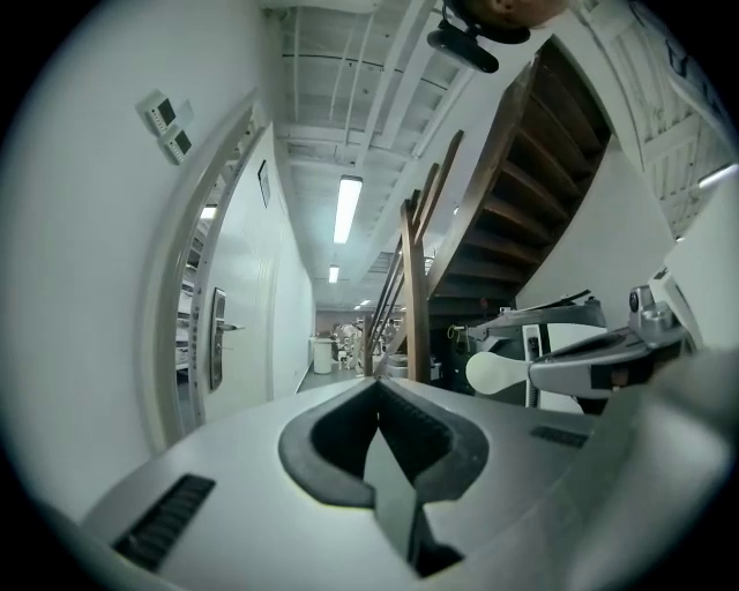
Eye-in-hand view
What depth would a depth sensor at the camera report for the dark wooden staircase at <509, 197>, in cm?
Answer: 102.5
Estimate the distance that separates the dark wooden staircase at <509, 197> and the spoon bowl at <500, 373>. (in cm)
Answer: 148.8
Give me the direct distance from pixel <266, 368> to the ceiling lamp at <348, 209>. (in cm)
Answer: 162.2
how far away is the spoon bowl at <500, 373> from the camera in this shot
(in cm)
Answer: 15.0
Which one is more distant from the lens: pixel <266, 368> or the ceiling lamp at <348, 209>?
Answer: ceiling lamp at <348, 209>
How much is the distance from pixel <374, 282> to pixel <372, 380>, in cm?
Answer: 384.4
